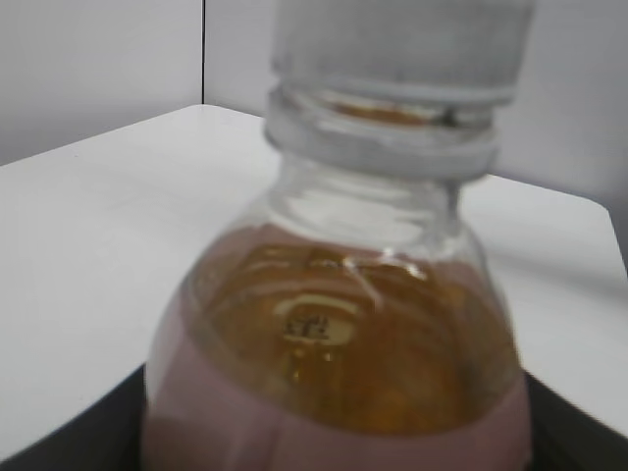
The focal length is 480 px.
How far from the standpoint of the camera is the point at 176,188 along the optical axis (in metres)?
0.402

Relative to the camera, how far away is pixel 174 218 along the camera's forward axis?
1.193ft

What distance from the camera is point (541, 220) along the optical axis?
0.444 metres

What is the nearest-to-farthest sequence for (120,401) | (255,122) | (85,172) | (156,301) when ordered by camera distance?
(120,401), (156,301), (85,172), (255,122)

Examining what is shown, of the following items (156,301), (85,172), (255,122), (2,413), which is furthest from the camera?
(255,122)

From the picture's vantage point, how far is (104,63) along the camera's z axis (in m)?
0.510

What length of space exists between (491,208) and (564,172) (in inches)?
4.85

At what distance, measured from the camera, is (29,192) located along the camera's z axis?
1.140 feet

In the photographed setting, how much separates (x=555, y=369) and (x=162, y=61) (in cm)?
51.9

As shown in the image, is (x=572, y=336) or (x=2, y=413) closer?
(x=2, y=413)

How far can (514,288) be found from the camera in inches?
12.85

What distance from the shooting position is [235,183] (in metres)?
0.438

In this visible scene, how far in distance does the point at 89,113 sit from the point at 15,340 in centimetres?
34.1

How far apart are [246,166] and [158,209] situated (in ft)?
0.415

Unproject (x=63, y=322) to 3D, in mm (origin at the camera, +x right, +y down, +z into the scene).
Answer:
(-132, 52, 254)

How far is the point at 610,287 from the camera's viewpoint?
1.196 feet

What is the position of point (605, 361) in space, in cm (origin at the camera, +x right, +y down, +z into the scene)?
(16.7, 8.0, 28.1)

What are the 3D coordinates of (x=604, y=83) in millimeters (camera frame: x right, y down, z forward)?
(269, -129, 454)

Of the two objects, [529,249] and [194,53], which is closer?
[529,249]

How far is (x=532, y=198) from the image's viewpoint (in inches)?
19.29

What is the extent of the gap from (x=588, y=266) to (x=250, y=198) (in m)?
0.281

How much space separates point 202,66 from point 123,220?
13.89 inches
